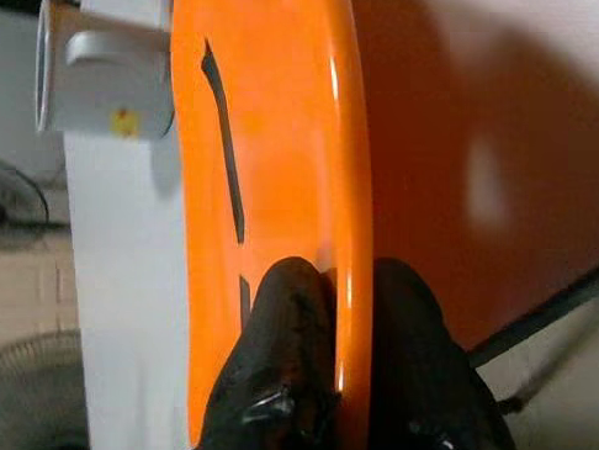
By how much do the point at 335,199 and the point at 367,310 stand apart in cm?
1.5

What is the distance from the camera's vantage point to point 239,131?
0.528 ft

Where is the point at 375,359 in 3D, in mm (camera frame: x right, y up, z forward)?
(10, -18, 66)

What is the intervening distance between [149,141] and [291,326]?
1.045 feet

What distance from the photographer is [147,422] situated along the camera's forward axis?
0.437m

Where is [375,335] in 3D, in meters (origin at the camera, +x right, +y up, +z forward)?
(0.010, -0.015, 0.068)

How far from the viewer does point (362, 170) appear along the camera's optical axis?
65 mm

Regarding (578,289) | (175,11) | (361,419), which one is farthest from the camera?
(175,11)

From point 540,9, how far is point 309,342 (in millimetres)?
87

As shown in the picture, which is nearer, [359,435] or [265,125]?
[359,435]

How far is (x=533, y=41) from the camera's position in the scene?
10.6 cm

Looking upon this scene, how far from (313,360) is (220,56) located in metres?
0.136

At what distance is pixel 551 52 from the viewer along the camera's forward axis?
10.3 cm

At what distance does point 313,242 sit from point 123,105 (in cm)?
25.2

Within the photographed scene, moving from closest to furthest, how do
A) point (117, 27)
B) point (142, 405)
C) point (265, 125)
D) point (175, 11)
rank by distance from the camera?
point (265, 125) → point (175, 11) → point (117, 27) → point (142, 405)

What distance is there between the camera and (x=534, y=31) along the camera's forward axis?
106 mm

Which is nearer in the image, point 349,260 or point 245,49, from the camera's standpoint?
point 349,260

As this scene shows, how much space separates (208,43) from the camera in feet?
0.607

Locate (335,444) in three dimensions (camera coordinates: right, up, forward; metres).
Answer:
(0.004, -0.027, 0.062)

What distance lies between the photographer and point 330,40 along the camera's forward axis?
0.069 metres

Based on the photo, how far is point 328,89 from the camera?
0.069 meters

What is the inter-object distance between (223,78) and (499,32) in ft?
0.303

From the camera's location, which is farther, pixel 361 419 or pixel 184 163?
pixel 184 163
